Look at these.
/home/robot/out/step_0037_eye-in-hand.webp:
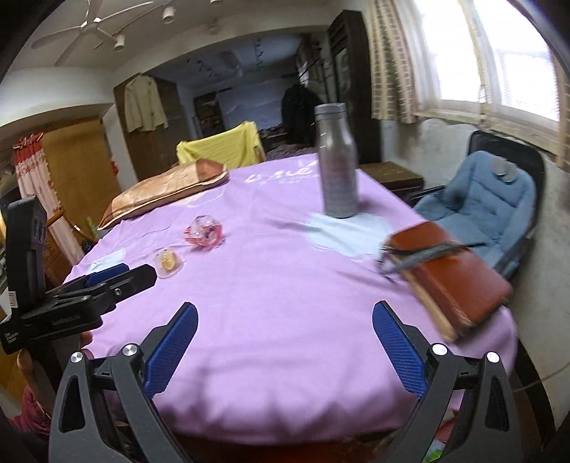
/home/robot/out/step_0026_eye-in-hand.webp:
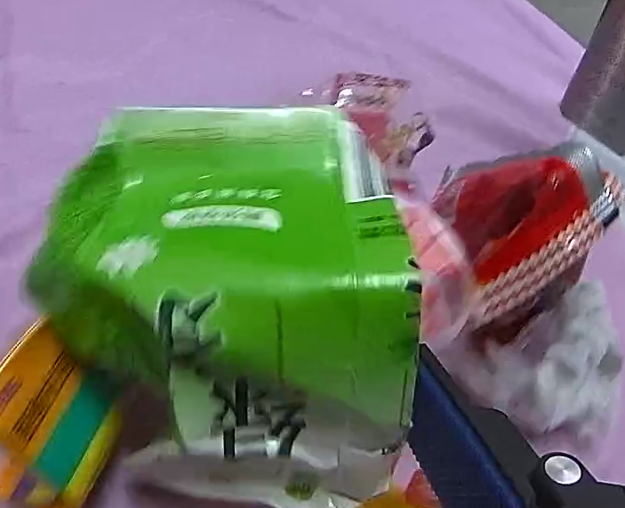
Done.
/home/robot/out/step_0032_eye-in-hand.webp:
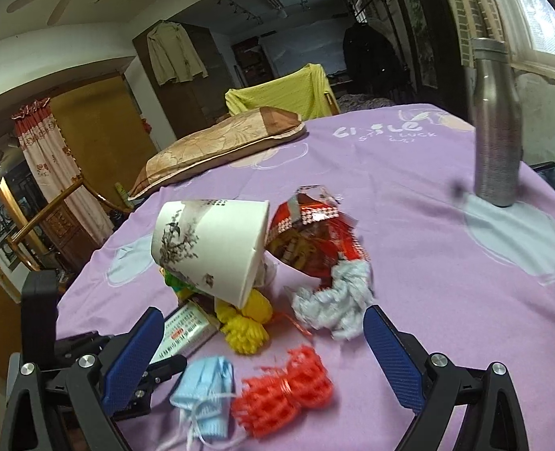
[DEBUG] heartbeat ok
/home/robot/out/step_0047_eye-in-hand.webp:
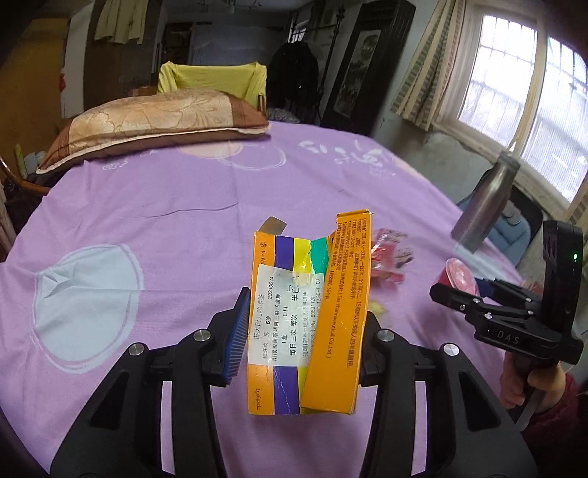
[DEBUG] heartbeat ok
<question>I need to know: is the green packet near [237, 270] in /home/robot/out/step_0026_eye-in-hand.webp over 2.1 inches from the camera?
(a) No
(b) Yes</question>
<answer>(b)</answer>
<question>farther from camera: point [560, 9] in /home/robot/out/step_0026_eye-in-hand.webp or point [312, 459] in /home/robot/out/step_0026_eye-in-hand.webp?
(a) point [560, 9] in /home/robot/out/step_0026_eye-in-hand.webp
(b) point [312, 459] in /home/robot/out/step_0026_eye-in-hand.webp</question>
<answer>(a)</answer>
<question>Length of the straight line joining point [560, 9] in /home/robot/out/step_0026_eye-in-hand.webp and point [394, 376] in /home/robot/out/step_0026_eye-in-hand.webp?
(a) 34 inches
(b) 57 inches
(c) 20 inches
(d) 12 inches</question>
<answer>(b)</answer>
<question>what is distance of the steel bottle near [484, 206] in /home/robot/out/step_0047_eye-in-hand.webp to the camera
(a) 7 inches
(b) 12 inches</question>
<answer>(b)</answer>
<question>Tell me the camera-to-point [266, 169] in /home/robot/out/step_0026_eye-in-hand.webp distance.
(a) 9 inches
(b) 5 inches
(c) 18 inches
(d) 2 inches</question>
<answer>(b)</answer>
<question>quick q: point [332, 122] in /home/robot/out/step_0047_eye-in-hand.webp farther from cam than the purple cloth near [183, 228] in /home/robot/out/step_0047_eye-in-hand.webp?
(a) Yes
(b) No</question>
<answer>(a)</answer>
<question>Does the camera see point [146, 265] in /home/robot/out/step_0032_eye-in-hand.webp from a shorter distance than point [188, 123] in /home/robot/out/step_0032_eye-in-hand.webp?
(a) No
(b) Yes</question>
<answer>(b)</answer>
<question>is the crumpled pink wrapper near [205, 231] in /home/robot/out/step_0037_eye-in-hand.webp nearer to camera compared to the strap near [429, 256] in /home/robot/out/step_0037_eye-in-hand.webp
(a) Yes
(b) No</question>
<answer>(b)</answer>
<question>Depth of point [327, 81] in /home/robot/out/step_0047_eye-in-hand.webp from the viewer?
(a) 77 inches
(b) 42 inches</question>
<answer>(a)</answer>
